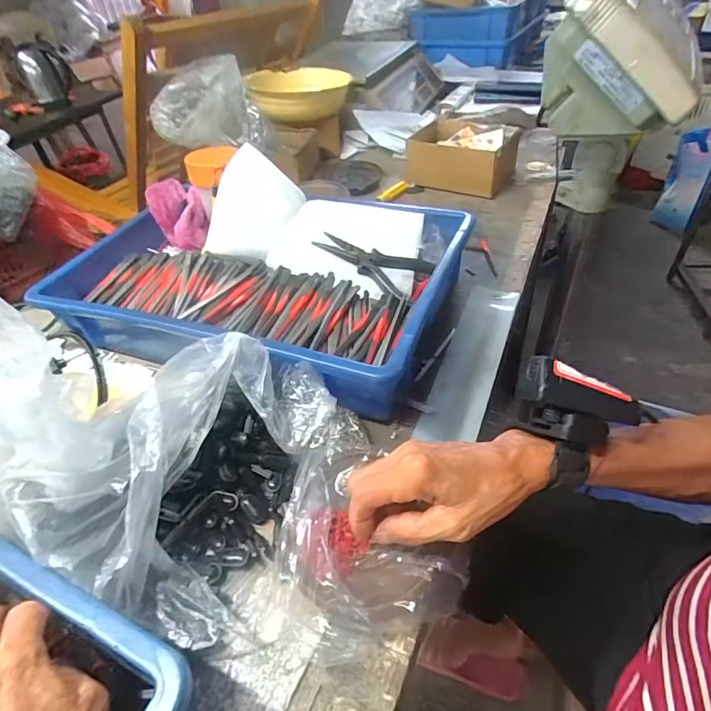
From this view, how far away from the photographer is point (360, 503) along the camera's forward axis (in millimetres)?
289

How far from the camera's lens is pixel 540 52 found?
1.298 meters

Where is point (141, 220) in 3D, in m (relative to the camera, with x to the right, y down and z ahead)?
(-0.269, -0.171, 0.587)

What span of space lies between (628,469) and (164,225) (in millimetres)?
572

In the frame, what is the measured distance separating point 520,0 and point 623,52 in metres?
0.949

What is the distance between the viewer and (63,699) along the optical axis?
20.9 centimetres

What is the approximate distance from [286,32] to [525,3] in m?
0.589

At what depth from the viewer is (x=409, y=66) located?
3.466 feet

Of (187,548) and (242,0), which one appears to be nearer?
(187,548)

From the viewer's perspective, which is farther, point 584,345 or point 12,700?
point 584,345

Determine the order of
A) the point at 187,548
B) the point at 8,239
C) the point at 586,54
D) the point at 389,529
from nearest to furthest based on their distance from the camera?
the point at 389,529, the point at 187,548, the point at 586,54, the point at 8,239

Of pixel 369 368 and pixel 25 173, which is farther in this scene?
pixel 25 173

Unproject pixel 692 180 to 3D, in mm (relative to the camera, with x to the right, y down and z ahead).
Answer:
(1107, -574, 1534)

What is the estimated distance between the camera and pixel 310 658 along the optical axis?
29.6 centimetres

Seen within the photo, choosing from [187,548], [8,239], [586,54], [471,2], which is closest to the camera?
[187,548]

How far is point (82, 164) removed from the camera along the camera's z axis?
7.197 feet

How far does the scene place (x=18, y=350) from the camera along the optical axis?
0.252 metres

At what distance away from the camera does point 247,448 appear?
0.375 meters

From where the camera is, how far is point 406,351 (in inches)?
14.76

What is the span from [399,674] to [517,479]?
0.141 m

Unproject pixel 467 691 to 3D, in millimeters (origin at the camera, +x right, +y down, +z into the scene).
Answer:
(187, 562, 780)

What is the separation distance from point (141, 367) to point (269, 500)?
0.233 meters

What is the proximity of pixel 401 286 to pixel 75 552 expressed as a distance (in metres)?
0.395
